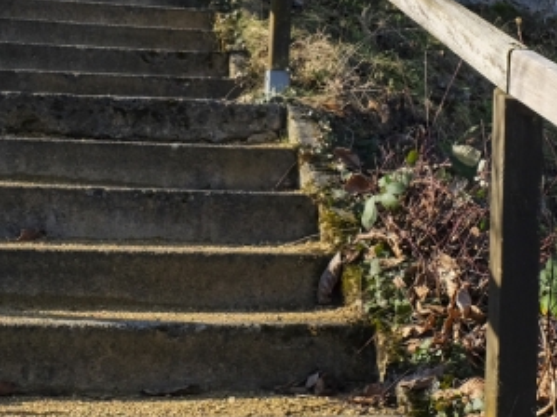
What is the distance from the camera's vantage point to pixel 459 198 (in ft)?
11.2

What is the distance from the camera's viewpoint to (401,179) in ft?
11.6

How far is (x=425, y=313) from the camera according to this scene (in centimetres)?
304

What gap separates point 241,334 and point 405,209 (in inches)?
28.0

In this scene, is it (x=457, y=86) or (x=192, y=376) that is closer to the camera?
(x=192, y=376)

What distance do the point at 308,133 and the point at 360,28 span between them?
2.21 m

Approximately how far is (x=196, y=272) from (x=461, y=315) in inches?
32.5

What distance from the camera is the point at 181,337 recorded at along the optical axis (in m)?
3.05

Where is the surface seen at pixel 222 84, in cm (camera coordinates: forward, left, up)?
(486, 23, 52)

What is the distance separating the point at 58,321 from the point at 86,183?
1017 mm

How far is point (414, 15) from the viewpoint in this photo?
3.06 m

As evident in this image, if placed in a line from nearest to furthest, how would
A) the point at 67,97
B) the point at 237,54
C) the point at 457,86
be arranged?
the point at 67,97 → the point at 237,54 → the point at 457,86

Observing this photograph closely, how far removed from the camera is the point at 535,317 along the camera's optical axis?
2287 millimetres

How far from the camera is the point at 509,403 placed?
229cm

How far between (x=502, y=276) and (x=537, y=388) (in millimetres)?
273

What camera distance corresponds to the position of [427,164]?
3.62 m

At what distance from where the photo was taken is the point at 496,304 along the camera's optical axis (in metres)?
2.30

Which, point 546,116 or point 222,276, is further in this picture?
point 222,276

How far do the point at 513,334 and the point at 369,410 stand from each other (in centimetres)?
66

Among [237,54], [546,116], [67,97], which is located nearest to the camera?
[546,116]

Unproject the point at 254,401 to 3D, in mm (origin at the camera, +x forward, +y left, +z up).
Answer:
(2929, 59, -480)

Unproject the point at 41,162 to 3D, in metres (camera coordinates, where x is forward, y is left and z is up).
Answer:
(3.98, 0.80, 0.16)
